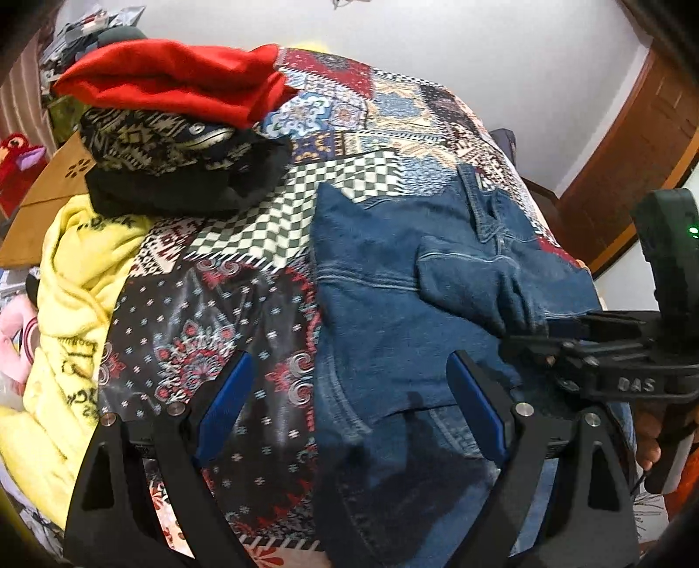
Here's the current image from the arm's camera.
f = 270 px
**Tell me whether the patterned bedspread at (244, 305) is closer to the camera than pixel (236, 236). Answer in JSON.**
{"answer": true}

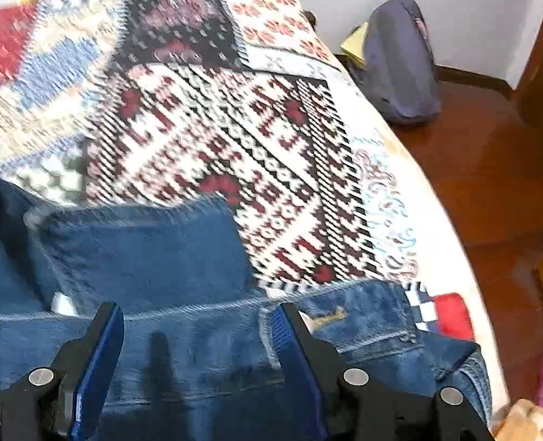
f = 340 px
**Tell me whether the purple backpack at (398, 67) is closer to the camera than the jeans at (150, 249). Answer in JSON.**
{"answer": false}

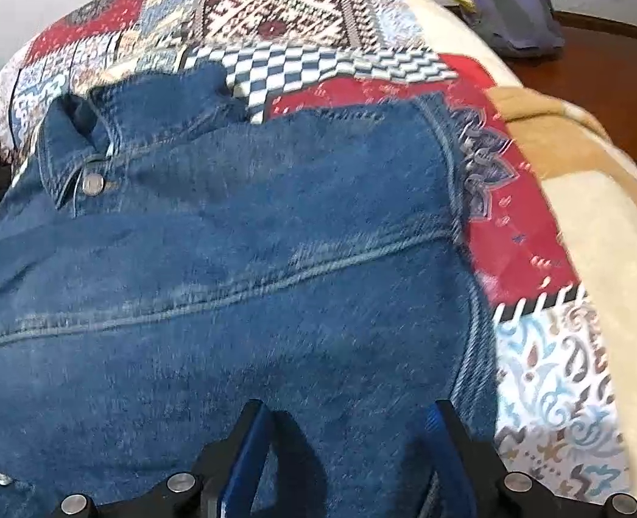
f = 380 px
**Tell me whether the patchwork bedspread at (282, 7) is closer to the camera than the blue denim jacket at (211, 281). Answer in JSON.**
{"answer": false}

